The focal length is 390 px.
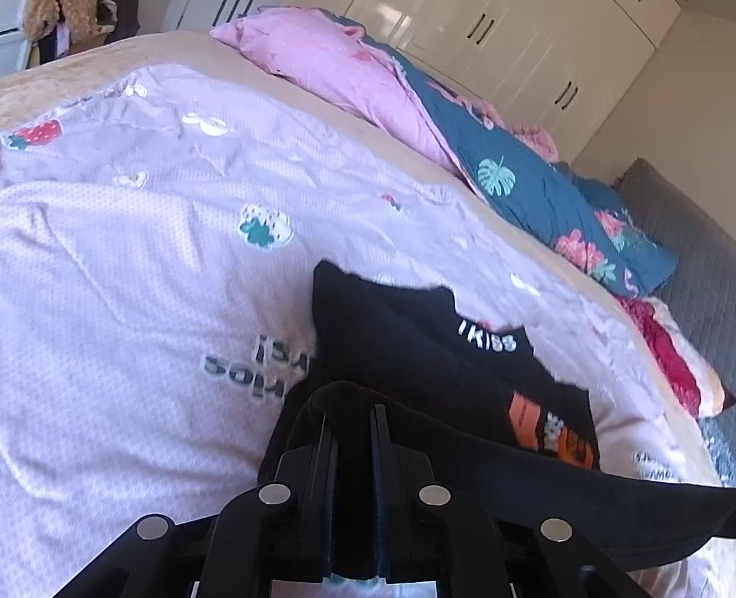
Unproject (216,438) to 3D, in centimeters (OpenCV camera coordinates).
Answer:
(-8.9, 8.1, 20.9)

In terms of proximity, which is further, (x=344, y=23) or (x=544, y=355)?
(x=344, y=23)

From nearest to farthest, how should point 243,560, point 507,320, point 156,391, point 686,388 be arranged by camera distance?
point 243,560 → point 156,391 → point 507,320 → point 686,388

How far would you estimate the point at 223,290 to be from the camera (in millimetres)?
293

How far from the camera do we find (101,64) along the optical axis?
1.657 ft

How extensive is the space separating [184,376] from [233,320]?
0.07 meters

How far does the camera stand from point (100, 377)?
0.19m

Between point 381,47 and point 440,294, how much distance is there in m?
1.04

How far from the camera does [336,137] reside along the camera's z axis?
2.034 ft

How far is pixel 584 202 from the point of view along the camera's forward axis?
41.11 inches

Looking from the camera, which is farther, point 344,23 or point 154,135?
point 344,23

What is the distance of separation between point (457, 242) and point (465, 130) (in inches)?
21.88

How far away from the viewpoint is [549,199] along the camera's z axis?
1.02 m

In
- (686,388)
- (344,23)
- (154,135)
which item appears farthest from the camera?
(344,23)

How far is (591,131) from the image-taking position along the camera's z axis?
97.78 inches

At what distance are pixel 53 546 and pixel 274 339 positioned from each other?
0.700ft

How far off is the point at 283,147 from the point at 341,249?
8.97 inches

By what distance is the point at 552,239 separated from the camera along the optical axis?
1.08 metres

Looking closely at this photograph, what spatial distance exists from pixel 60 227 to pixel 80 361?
0.427 feet

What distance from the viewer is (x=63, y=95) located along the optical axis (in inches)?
14.43

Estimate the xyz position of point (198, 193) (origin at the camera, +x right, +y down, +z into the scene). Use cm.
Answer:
(-16.8, -10.8, 35.8)

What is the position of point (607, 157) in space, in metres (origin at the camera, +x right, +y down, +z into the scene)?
(1.749, -1.055, 2.348)
